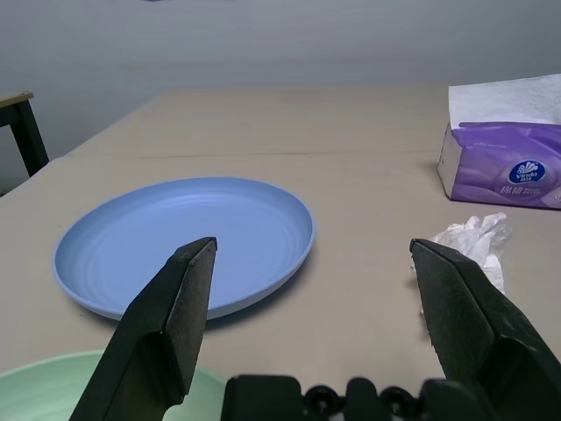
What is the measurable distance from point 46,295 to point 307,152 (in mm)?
354

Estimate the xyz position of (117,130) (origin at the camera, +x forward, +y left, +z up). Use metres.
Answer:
(0.634, 0.307, 0.155)

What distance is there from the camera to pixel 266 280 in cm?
23.4

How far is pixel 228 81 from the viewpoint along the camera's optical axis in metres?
1.155

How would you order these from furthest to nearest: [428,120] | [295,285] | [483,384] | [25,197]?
[428,120]
[25,197]
[295,285]
[483,384]

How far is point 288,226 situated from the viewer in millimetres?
283

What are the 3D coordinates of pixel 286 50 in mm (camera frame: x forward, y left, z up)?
(1084, -10, 516)

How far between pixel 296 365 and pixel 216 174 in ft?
0.955

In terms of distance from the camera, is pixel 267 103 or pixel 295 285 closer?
pixel 295 285

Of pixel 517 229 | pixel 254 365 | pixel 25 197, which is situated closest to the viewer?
pixel 254 365

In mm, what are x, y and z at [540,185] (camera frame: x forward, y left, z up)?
(315, -237, 26)

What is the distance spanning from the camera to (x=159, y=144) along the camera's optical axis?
21.51 inches

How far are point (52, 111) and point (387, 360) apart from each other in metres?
1.589

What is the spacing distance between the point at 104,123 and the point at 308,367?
1.416 metres

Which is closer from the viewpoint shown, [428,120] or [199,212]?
[199,212]

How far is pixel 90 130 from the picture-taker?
53.58 inches

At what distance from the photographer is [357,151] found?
490 mm

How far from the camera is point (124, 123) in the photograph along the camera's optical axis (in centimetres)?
68.2

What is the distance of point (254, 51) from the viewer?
1098 millimetres

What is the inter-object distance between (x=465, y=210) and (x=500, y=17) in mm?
982

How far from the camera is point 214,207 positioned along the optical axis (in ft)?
1.075

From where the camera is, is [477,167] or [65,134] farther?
[65,134]

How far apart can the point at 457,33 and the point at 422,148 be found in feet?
2.491
